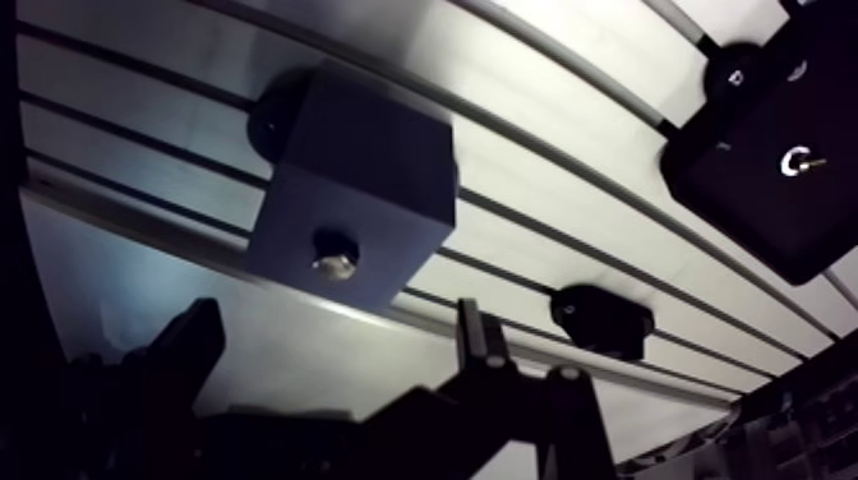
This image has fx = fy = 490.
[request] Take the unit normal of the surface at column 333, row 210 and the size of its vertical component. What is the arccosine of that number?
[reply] 2 deg.
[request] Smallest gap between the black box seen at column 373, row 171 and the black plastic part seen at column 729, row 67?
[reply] 5.3 inches.
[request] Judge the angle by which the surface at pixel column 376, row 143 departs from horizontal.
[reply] 90 deg.
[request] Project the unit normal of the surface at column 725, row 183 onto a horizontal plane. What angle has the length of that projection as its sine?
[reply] 2 deg.
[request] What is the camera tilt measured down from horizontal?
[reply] 41 deg.
